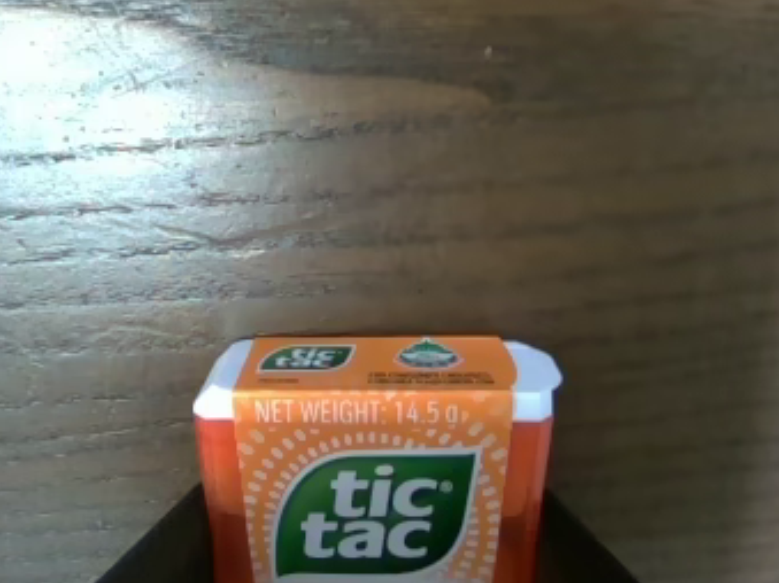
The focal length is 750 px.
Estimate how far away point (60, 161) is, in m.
0.086
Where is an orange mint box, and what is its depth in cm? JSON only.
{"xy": [371, 437], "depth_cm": 7.3}
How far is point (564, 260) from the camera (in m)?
0.093
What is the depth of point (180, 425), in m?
0.095
